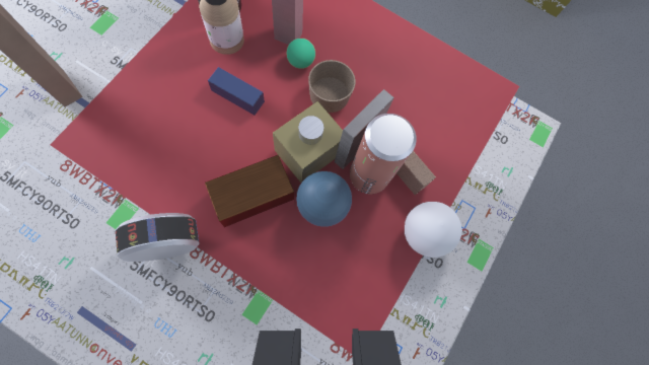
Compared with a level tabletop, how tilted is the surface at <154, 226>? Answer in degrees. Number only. 13
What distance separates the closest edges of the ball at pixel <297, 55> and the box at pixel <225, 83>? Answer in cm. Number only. 6.2
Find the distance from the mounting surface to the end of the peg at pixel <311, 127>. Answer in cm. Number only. 1.8
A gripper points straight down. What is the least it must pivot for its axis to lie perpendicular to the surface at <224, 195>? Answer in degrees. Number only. 0
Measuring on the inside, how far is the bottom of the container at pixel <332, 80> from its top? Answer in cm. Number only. 3.5
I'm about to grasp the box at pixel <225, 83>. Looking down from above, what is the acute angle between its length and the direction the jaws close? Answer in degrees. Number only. 30
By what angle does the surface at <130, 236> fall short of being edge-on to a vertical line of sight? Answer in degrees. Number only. 67
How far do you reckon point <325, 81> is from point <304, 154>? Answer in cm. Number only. 14.6
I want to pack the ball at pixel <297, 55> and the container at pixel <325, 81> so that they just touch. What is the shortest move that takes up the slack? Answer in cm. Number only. 1.6
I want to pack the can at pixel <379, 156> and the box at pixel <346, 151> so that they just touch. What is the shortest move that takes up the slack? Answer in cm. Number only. 0.4
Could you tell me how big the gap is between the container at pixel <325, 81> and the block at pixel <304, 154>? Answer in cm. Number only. 1.6
